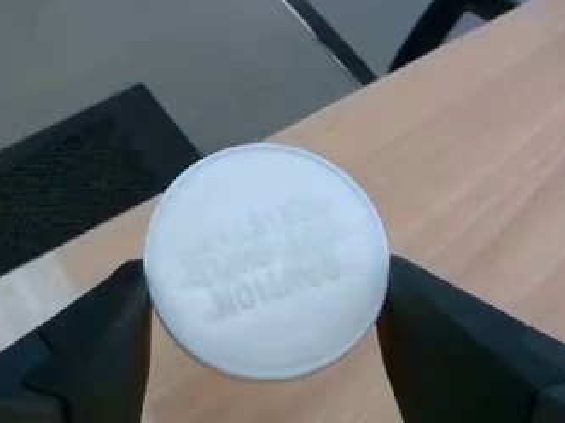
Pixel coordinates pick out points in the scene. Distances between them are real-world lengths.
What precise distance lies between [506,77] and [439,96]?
0.146 ft

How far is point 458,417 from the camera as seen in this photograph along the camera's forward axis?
0.080m

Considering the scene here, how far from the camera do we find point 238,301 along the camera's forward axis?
0.097m

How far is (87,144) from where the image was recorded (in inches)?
28.23

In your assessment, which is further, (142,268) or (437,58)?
(437,58)

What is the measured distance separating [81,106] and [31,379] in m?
1.419

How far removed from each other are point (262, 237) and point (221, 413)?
0.115 metres

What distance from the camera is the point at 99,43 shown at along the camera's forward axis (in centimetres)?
145.6

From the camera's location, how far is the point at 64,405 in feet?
0.194

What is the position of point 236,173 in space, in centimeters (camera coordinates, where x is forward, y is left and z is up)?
(10.6, 0.9, 0.7)

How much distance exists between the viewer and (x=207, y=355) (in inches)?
3.74

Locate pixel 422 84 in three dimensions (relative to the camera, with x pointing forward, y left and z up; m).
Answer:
(0.291, -0.070, 0.065)

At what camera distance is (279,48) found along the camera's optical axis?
1620 mm

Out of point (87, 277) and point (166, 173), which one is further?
point (166, 173)

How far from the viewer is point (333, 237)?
103mm

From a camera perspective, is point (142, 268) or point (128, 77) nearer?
point (142, 268)

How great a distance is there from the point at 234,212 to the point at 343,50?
1659 mm

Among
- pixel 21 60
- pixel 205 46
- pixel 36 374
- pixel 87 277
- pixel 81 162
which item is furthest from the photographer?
pixel 205 46

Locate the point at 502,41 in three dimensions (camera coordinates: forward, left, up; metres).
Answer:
(0.320, -0.120, 0.094)

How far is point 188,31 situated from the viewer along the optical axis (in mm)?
1556

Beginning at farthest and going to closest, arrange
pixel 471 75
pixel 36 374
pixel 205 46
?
pixel 205 46 > pixel 471 75 > pixel 36 374

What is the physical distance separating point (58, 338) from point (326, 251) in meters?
0.050

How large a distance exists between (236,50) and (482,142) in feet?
4.540
